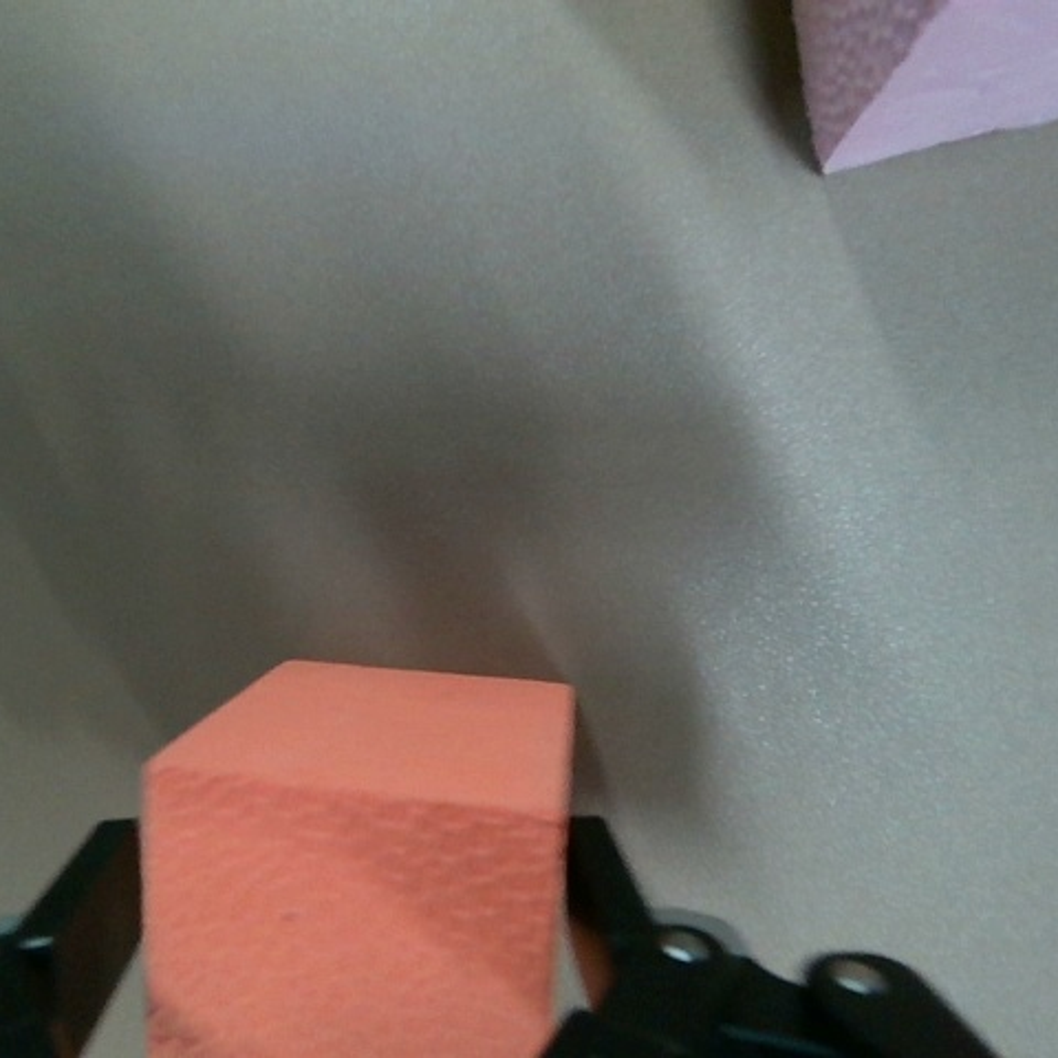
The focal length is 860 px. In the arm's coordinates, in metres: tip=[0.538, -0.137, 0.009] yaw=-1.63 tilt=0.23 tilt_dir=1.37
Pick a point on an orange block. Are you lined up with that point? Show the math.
Orange block: pixel (353, 832)
Going straight down, the gripper lands at: (354, 842)
Error right in the image ≈ 0.015 m
Error up in the image ≈ 0.025 m
Image right, in the arm's axes = (cos(yaw), sin(yaw)) = (cos(-1.63), sin(-1.63)) = (-0.059, -0.998)
Image up, in the arm's axes = (-sin(yaw), cos(yaw)) = (0.998, -0.059)
Move = error right × image right + error up × image up = 0.015 × (-0.059, -0.998) + 0.025 × (0.998, -0.059) = (0.024, -0.016) m
Goal = tip + move = (0.538, -0.137) + (0.024, -0.016) = (0.562, -0.153) m
Distance to move = √(0.024² + (-0.016)²) = 0.029 m
Lined up (within 0.02 m)? 0.029 ≥ 0.02, so no
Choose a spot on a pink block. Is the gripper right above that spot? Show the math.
Pink block: pixel (907, 76)
Going straight down, the gripper lands at: (354, 842)
Error right in the image ≈ 0.086 m
Error up in the image ≈ 0.123 m
Image right, in the arm's axes = (cos(yaw), sin(yaw)) = (cos(-1.63), sin(-1.63)) = (-0.059, -0.998)
Image up, in the arm's axes = (-sin(yaw), cos(yaw)) = (0.998, -0.059)
Move = error right × image right + error up × image up = 0.086 × (-0.059, -0.998) + 0.123 × (0.998, -0.059) = (0.118, -0.093) m
Goal = tip + move = (0.538, -0.137) + (0.118, -0.093) = (0.656, -0.230) m
Distance to move = √(0.118² + (-0.093)²) = 0.150 m
Lined up (within 0.02 m)? 0.150 ≥ 0.02, so no
